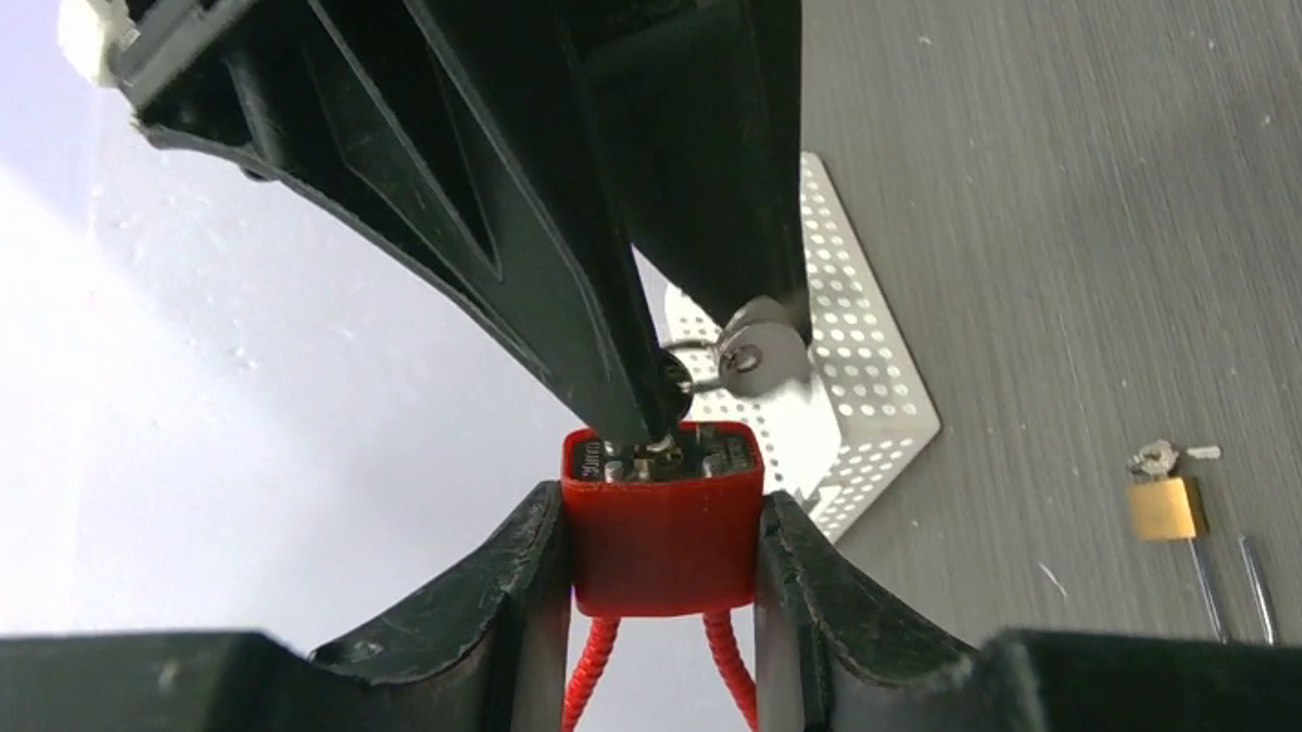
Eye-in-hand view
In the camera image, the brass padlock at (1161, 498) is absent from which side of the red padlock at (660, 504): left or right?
Left.
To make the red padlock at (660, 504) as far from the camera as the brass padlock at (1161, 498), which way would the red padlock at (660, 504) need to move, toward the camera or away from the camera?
Away from the camera.
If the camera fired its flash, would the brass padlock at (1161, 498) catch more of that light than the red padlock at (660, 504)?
No.
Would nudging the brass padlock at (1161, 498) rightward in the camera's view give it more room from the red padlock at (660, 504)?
Yes.
